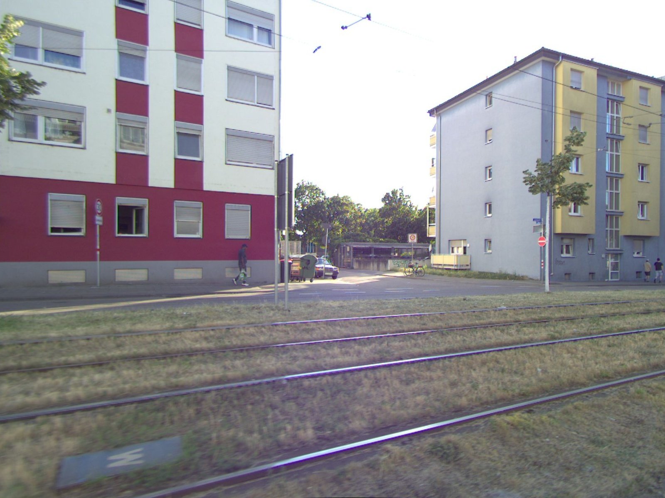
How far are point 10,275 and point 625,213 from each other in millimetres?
36582

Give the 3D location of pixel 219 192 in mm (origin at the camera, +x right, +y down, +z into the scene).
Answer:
(-4995, -2430, 18528)

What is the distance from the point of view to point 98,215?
16.2 meters

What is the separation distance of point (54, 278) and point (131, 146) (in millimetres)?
5598

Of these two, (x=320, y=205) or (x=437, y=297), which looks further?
(x=320, y=205)

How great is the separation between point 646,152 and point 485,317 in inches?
1253

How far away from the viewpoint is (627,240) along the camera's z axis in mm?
30335

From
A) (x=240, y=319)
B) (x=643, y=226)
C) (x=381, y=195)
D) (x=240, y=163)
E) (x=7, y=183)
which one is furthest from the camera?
(x=381, y=195)

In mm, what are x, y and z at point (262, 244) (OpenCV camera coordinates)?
(-3265, -224, 19473)

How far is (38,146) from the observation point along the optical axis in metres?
15.5

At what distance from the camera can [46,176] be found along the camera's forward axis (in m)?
15.6

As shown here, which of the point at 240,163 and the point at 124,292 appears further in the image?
the point at 240,163

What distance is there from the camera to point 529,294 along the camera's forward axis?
12386 millimetres

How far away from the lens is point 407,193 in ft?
203

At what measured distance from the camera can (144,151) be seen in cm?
1712

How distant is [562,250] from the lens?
28213 millimetres

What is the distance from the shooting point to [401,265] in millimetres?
34708

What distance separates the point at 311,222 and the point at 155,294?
1645 inches

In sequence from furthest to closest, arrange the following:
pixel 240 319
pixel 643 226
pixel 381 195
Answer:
pixel 381 195
pixel 643 226
pixel 240 319

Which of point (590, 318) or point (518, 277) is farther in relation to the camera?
point (518, 277)

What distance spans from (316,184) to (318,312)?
1922 inches

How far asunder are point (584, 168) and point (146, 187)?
90.4ft

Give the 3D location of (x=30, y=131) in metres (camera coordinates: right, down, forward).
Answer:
(-10.89, -4.08, 15.49)
